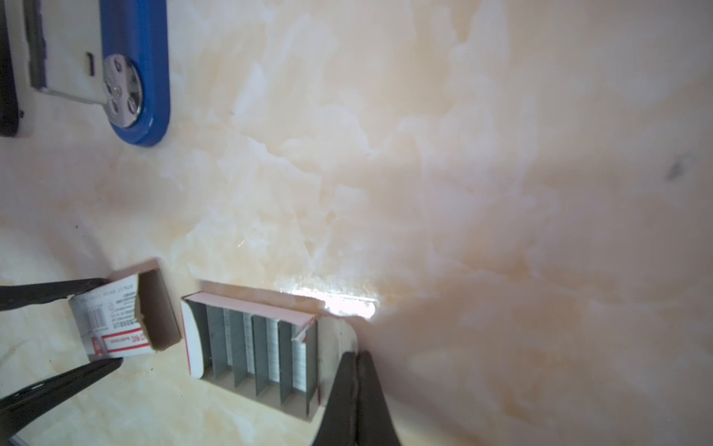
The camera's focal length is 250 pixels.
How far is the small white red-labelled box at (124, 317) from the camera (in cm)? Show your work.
Physical size ≈ 4.0 cm
Edge pixels: (112, 281), (137, 354)
Size in pixels = √((137 - 112)² + (354 - 281)²) = 77 px
Distance from the camera = focal length × physical size / size in pixels = 250 × 4.0 / 77 = 13.0 cm
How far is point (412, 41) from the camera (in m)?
0.08
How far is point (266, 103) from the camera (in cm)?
9.7
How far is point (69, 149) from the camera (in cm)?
14.9
